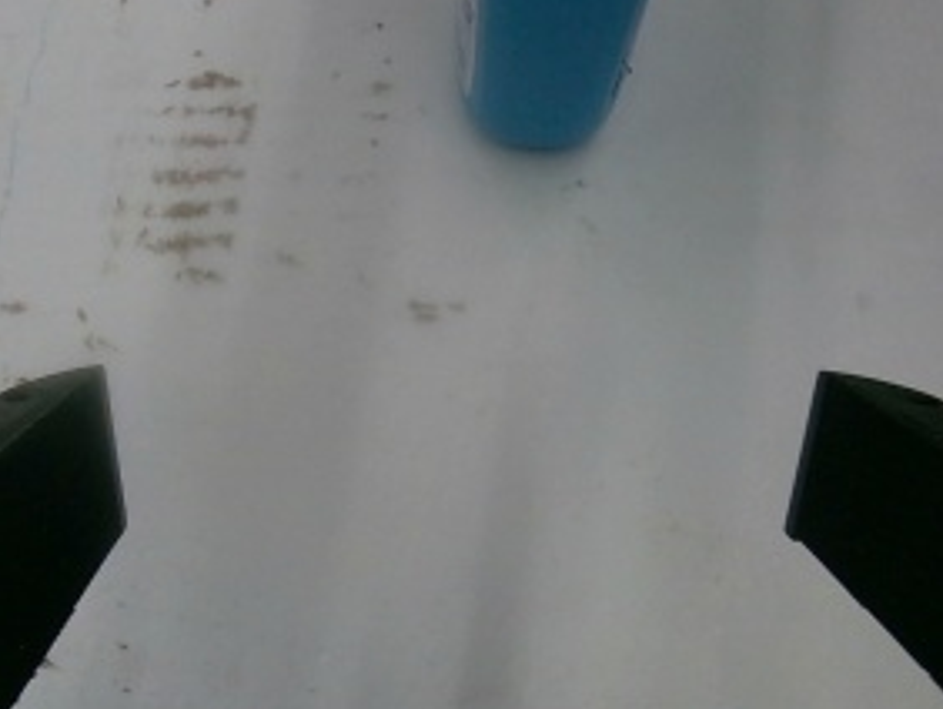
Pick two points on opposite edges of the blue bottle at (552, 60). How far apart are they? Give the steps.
Real span ≈ 4.3 cm
Endpoints: (463, 60), (626, 60)
Apparent span = 626 − 463 = 163 px
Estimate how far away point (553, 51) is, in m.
0.180
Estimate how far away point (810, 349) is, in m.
0.203
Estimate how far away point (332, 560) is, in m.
0.200
